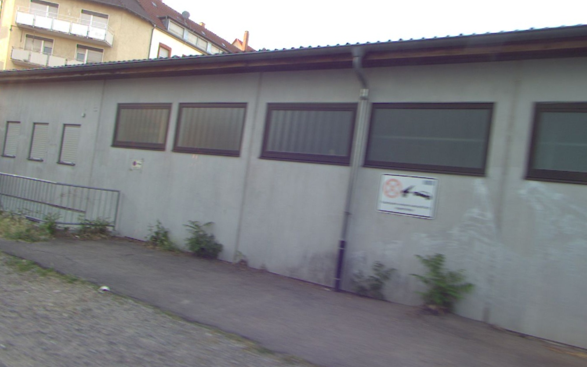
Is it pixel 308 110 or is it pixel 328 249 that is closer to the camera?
pixel 328 249

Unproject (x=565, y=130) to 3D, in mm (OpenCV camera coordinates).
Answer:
(3573, -667, 5662)

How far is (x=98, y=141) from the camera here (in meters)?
10.9

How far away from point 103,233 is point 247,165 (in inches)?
150

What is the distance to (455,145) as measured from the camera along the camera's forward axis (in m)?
6.41

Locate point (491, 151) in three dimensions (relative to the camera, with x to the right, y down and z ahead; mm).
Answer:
(2788, -420, 6057)

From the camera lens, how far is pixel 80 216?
36.1ft

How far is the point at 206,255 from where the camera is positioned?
8.50 m

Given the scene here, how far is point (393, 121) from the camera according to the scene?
6.96m

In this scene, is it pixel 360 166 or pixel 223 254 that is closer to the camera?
pixel 360 166

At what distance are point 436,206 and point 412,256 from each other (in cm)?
80

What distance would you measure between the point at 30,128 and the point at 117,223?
4.90m

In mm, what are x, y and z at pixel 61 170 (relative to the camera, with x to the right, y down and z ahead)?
(-6100, -318, 11580)

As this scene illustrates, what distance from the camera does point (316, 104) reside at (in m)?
7.76

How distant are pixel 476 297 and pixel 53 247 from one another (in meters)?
7.05

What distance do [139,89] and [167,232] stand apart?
3370 mm

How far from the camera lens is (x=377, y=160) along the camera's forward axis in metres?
6.97

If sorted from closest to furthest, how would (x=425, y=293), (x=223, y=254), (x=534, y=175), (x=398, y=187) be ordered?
(x=534, y=175) < (x=425, y=293) < (x=398, y=187) < (x=223, y=254)

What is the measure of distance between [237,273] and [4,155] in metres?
9.85

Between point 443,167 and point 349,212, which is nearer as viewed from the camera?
point 443,167

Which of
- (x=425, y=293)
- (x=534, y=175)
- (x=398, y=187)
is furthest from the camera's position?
(x=398, y=187)

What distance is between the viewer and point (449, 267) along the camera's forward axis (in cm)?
619

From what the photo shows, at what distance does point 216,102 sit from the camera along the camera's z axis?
8.94 m
